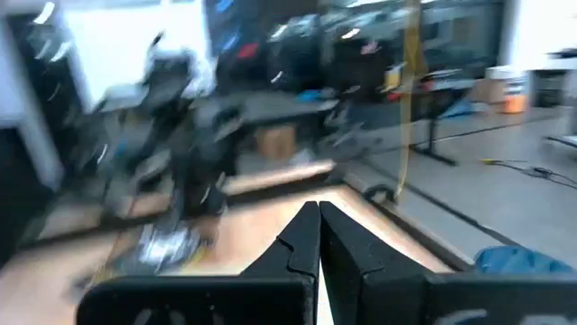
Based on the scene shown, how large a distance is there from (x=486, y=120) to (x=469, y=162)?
1.676 m

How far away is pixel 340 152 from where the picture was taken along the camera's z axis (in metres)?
3.311

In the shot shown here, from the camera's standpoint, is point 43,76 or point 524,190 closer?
point 524,190

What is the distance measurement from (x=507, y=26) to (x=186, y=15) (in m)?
4.138

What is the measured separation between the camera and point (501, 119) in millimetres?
3919

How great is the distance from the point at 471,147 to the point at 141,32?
3396 mm

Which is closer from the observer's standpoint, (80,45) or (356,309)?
(356,309)

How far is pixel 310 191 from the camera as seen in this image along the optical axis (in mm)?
730

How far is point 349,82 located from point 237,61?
4.553 feet

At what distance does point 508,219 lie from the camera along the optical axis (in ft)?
5.983

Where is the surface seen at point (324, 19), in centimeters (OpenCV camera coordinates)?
(40.3, -159.8, 327.5)

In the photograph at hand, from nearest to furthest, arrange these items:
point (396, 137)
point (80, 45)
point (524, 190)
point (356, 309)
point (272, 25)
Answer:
point (356, 309) → point (524, 190) → point (80, 45) → point (272, 25) → point (396, 137)

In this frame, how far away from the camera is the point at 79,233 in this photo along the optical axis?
608 mm

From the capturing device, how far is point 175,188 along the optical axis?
0.661 meters

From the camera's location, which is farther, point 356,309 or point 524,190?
point 524,190

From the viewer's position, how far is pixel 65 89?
2.689m

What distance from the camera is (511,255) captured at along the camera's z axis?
1.018ft

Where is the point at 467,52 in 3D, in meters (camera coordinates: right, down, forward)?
(2.444, -1.505, 3.951)

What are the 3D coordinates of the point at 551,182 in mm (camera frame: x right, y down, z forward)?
(2032, 155, 2218)

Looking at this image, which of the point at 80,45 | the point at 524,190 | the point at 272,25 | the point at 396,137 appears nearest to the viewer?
the point at 524,190

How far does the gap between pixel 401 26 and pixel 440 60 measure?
0.777 metres

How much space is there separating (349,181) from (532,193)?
6.997 feet

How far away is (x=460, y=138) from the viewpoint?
3.356 metres
